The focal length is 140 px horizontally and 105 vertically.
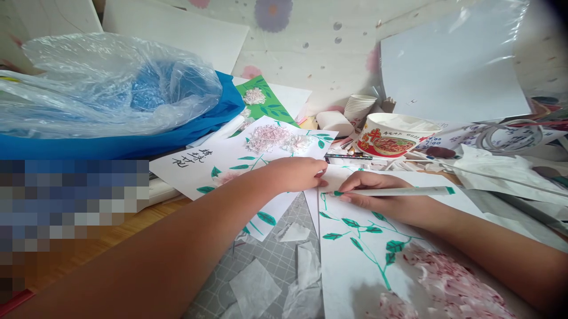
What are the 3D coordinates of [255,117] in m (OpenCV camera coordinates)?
(-0.079, -0.156, 0.396)

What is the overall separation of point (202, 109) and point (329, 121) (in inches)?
12.14

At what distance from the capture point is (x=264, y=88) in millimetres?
420

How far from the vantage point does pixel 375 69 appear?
0.354 metres

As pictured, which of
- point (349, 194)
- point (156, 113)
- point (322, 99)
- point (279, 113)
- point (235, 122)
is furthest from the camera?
point (322, 99)

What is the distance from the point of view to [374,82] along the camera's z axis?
371 mm

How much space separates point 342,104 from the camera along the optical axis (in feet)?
1.480

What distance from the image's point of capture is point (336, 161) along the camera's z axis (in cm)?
29.0

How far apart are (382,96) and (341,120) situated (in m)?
0.128

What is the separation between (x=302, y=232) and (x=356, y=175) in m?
0.109

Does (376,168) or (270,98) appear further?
(270,98)

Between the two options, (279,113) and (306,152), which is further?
(279,113)

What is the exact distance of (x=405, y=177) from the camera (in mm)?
234

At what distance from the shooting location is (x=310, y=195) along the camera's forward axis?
0.684 feet

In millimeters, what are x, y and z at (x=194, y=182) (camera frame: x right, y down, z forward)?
(-129, 48, 200)

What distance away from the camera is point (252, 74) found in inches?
17.71

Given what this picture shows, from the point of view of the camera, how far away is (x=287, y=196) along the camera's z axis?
0.681ft

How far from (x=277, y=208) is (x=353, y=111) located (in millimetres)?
405

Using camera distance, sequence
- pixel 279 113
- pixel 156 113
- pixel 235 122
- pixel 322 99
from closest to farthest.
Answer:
pixel 156 113
pixel 235 122
pixel 279 113
pixel 322 99

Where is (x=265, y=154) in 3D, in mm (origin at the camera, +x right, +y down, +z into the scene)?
(-38, -10, 280)

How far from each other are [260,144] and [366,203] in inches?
8.41

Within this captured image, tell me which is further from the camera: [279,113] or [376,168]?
[279,113]

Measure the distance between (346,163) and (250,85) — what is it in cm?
41.7
